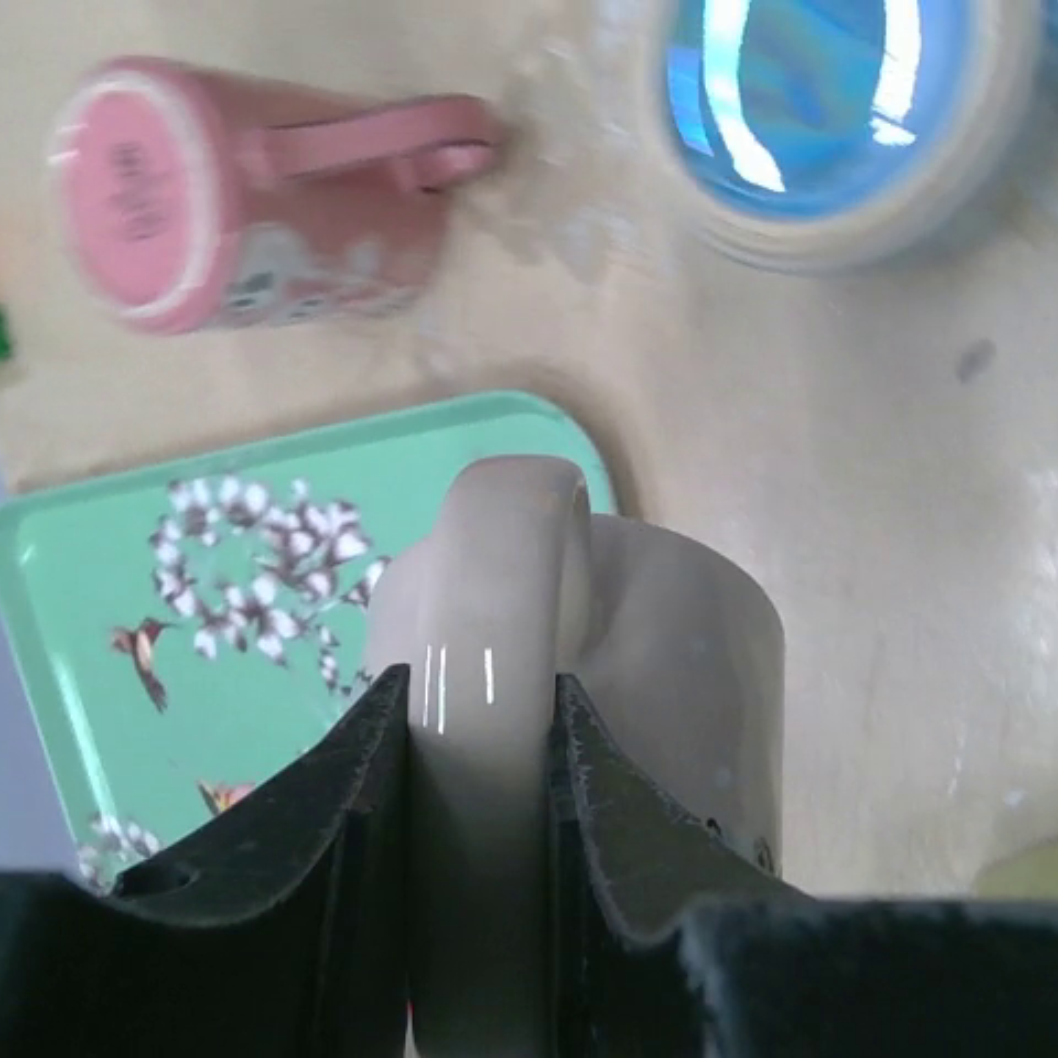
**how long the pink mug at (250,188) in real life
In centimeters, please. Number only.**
13.4

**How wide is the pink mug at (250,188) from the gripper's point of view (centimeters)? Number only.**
8.0

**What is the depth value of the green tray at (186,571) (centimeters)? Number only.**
51.1

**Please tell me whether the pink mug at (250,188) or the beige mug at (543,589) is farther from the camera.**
pink mug

